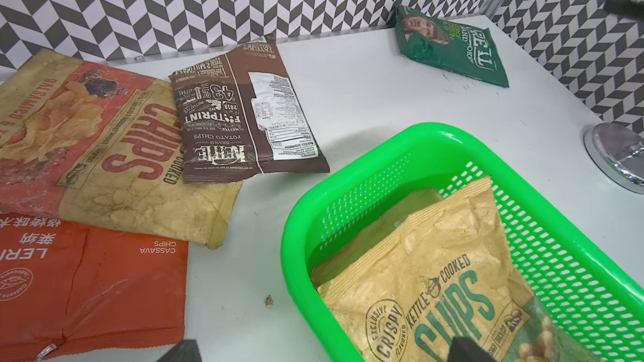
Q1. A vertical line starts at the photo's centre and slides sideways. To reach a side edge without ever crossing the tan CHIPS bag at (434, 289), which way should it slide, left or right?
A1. Left.

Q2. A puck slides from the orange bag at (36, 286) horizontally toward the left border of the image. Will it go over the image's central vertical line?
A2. No.

